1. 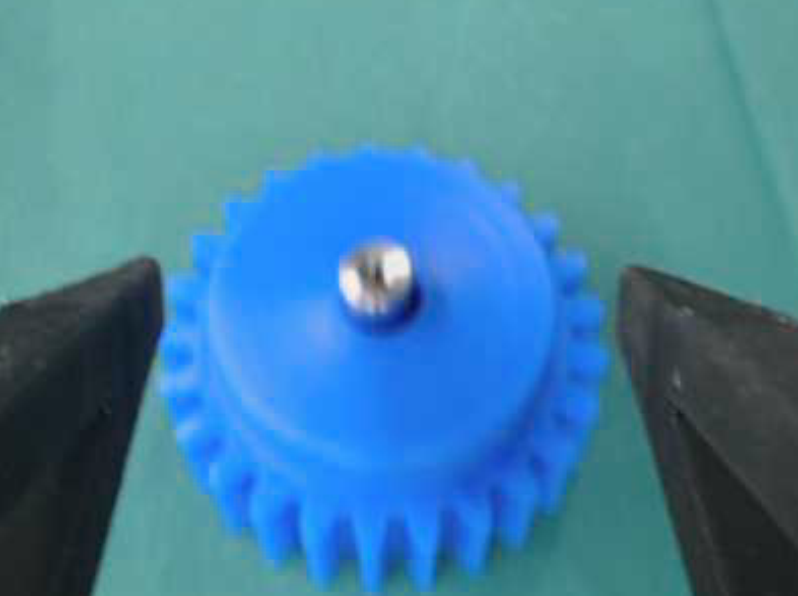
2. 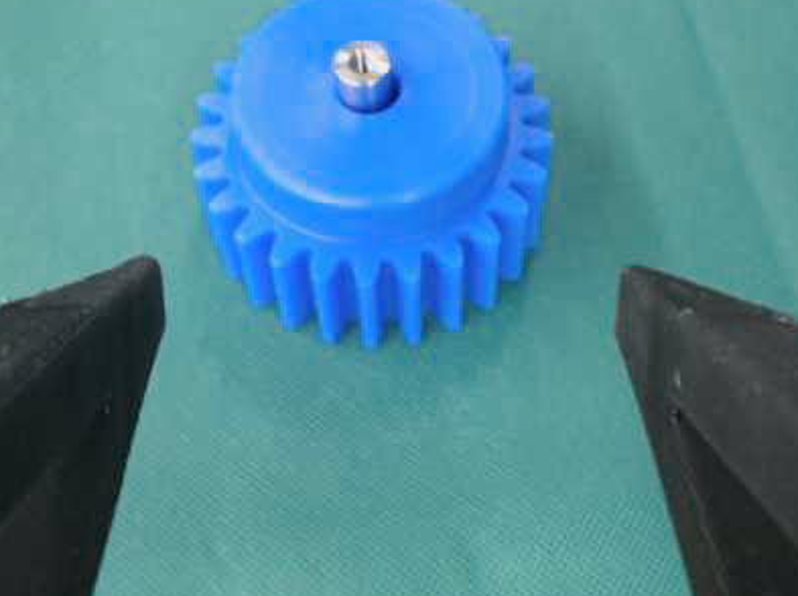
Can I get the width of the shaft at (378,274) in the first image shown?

about 0.5 in

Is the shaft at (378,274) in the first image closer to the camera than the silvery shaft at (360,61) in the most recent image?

yes

